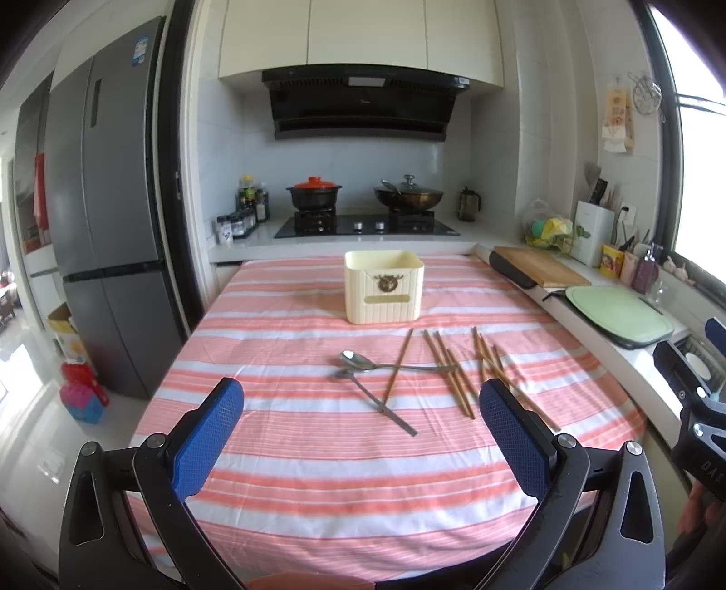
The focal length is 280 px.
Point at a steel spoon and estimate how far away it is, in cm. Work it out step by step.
Position in the image: (349, 357)
Endpoints: (340, 358), (440, 373)
Span in the image = sqrt((440 - 340)**2 + (373 - 358)**2) = 101 px
Physical span ~ 17.4 cm
Distance = focal length * physical span / span in the image = 280 * 17.4 / 101 = 48.2 cm
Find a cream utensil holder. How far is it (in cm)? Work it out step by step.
Position in the image: (384, 281)
Endpoints: (344, 287), (422, 286)
Span in the image = sqrt((422 - 344)**2 + (287 - 286)**2) = 78 px
Physical span ~ 15.9 cm
Distance = focal length * physical span / span in the image = 280 * 15.9 / 78 = 57.1 cm
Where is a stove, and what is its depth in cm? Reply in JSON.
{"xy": [306, 224], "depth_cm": 115.7}
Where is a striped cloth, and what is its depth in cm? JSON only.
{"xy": [316, 482], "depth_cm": 27.7}
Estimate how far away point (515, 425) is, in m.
0.078
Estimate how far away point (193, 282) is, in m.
0.907
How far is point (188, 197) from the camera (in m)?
0.772
